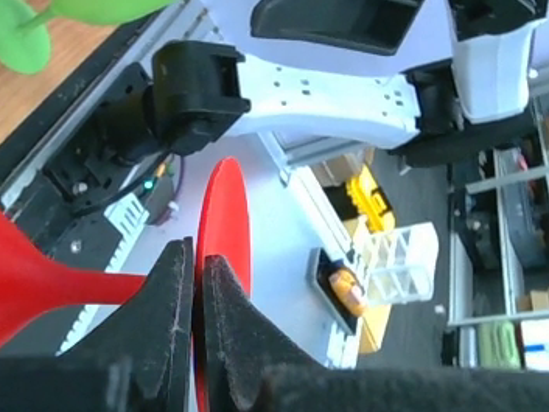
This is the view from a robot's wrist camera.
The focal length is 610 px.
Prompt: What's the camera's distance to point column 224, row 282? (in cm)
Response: 11.6 cm

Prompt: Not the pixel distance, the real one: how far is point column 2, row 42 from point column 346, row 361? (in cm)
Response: 67.0 cm

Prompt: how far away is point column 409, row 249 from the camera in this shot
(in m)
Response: 2.294 m

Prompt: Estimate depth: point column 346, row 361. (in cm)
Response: 93.4 cm

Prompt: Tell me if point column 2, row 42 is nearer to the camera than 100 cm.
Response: yep

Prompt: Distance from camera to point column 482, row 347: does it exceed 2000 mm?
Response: yep

